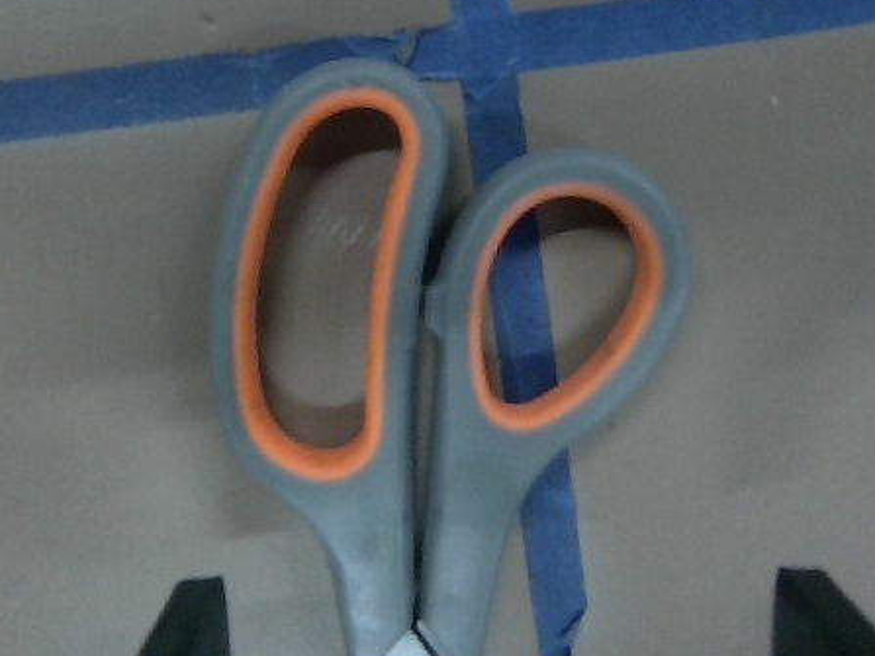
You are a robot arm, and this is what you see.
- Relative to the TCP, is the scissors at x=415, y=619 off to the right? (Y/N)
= N.
